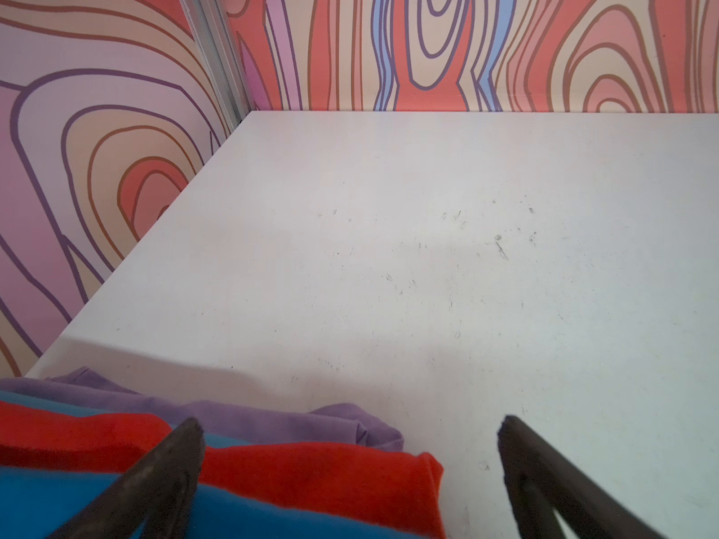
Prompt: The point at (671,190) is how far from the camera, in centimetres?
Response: It's about 25.4 centimetres away.

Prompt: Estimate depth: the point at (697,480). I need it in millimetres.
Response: Around 140 millimetres.

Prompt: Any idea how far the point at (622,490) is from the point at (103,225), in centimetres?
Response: It's about 42.0 centimetres.

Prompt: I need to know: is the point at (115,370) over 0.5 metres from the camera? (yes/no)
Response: no

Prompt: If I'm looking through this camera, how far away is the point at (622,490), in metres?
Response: Depth: 0.140 metres.

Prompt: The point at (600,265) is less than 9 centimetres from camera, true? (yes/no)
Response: no

